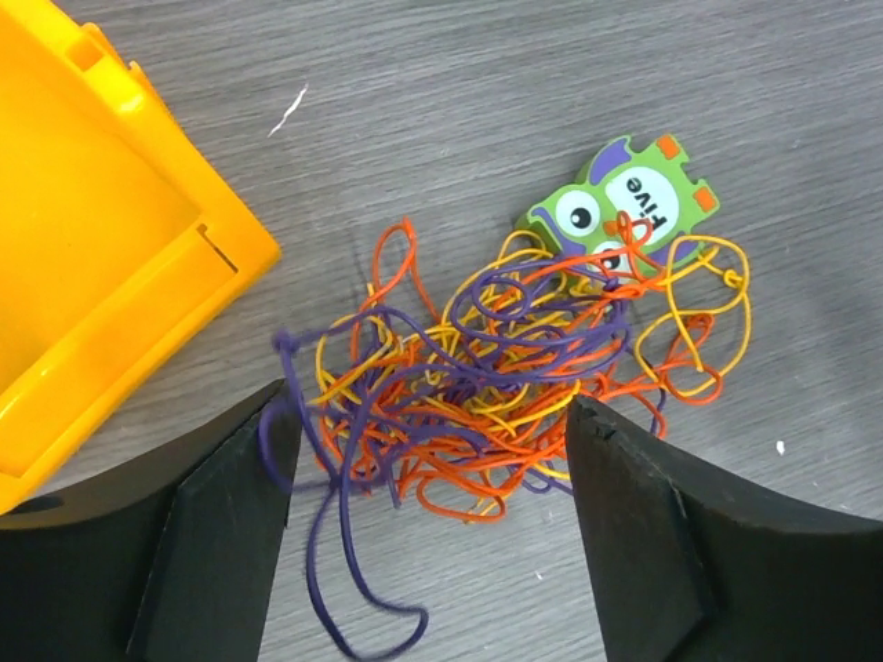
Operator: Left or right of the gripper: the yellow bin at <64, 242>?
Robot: I'd say left.
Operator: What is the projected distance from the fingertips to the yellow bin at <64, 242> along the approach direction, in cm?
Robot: Still 8.0 cm.
